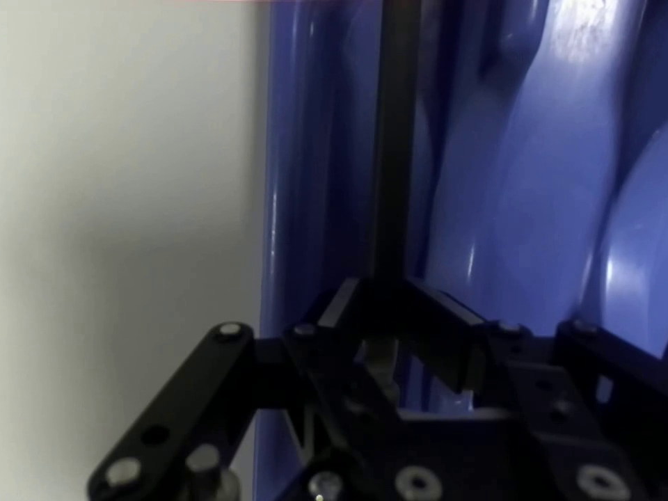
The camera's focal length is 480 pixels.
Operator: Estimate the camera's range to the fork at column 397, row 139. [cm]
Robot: 15.0 cm.
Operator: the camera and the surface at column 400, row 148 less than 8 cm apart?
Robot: No.
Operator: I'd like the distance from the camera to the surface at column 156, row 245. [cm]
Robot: 21.0 cm.
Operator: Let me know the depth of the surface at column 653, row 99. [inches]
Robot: 7.0 in.
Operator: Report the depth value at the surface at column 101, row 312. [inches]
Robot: 8.7 in.
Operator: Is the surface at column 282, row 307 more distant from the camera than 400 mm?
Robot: No.
